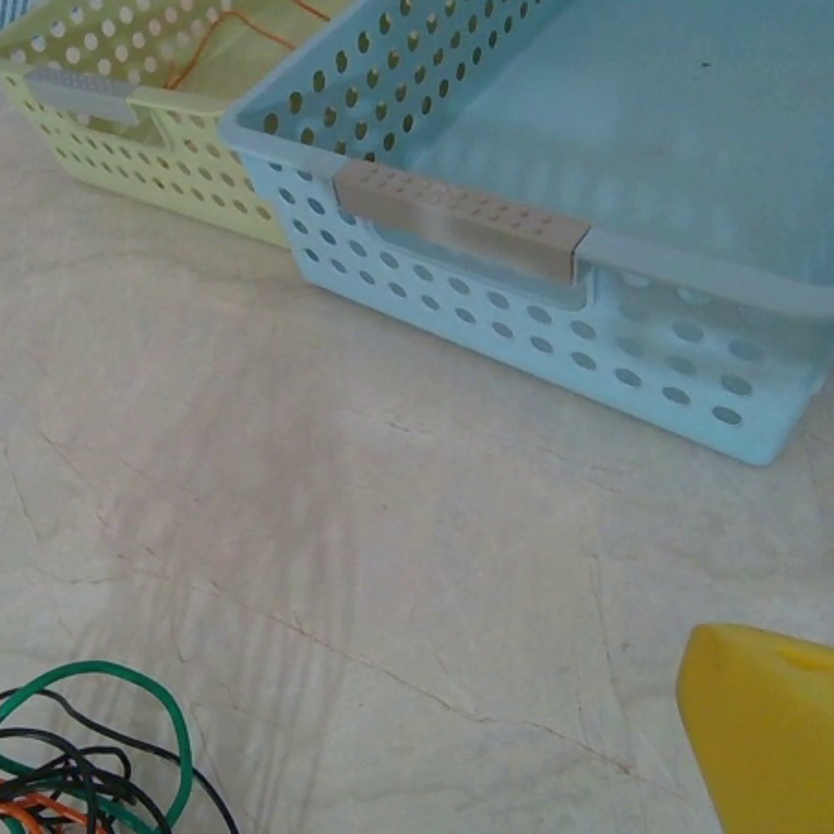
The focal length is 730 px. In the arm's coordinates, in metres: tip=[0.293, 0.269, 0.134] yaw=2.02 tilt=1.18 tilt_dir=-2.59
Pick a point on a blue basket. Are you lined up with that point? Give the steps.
Blue basket: at (622, 170)
Where the gripper would land if it went straight down: below the picture
Gap right in the picture ≈ 0.105 m
Gap up in the picture ≈ 0.240 m
Picture right, in the arm's axes = (cos(yaw), sin(yaw)) = (cos(2.02), sin(2.02)) = (-0.434, 0.901)
Picture up, in the arm's axes = (-sin(yaw), cos(yaw)) = (-0.901, -0.434)
Move = gap right · picture right + gap up · picture up = 0.105 · (-0.434, 0.901) + 0.240 · (-0.901, -0.434) = (-0.262, -0.010) m
New position = tip + move = (0.293, 0.269) + (-0.262, -0.010) = (0.031, 0.259) m
Length of the move = √((-0.262)² + (-0.010)²) = 0.262 m
Lined up (within 0.02 m)? 0.262 ≥ 0.02, so no
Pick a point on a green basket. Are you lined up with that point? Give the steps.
Green basket: at (168, 152)
Where the gripper would land if it went straight down: below the picture
Gap right in the picture ≈ -0.087 m
Gap up in the picture ≈ 0.259 m
Picture right, in the arm's axes = (cos(yaw), sin(yaw)) = (cos(2.02), sin(2.02)) = (-0.434, 0.901)
Picture up, in the arm's axes = (-sin(yaw), cos(yaw)) = (-0.901, -0.434)
Move = gap right · picture right + gap up · picture up = -0.087 · (-0.434, 0.901) + 0.259 · (-0.901, -0.434) = (-0.196, -0.191) m
New position = tip + move = (0.293, 0.269) + (-0.196, -0.191) = (0.097, 0.078) m
Length of the move = √((-0.196)² + (-0.191)²) = 0.274 m
Lined up (within 0.02 m)? 0.274 ≥ 0.02, so no
